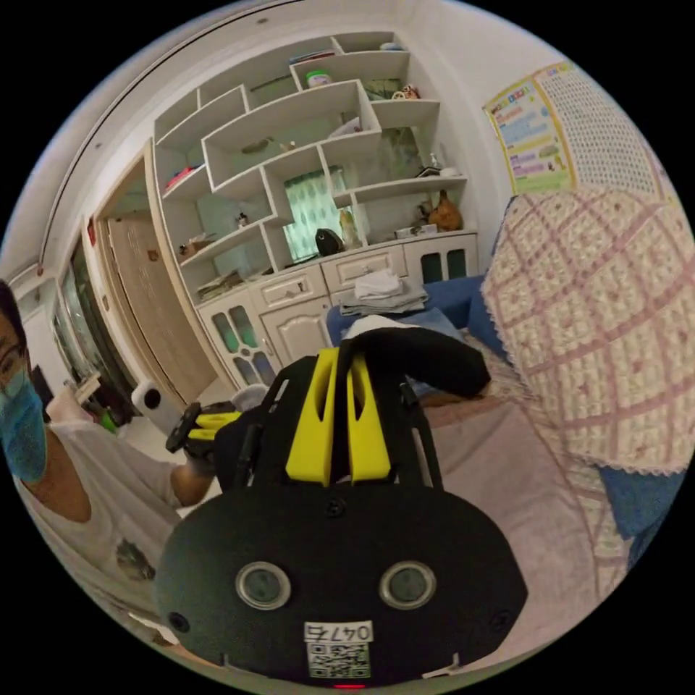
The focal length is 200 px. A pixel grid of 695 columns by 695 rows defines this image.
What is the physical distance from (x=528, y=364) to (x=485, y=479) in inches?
14.07

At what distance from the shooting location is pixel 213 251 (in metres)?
1.188

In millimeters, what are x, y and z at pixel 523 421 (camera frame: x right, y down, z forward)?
(456, 183, 395)

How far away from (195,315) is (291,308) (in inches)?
30.55

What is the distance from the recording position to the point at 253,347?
1.459 meters

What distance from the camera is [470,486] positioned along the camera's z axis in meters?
0.325

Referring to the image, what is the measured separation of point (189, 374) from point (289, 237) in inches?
81.63

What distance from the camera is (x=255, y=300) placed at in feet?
4.063

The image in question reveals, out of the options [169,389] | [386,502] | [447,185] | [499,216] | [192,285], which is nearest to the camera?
[386,502]

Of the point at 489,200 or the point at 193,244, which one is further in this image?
the point at 193,244

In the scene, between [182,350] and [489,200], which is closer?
[489,200]

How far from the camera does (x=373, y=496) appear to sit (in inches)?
1.88

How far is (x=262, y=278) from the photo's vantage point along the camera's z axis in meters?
1.198

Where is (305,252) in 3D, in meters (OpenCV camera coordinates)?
(-0.345, -0.783, 1.492)

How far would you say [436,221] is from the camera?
1.145m

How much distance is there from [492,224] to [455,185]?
42.5 centimetres

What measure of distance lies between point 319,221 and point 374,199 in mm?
459

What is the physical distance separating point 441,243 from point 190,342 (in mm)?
2842

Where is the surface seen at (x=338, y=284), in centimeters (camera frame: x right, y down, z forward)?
(-6.3, -41.1, 121.5)

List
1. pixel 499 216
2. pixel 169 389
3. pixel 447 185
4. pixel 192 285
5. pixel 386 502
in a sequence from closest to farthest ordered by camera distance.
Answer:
1. pixel 386 502
2. pixel 499 216
3. pixel 447 185
4. pixel 192 285
5. pixel 169 389

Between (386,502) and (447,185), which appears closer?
(386,502)

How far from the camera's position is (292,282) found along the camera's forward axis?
1.186 m

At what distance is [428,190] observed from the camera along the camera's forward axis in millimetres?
1140
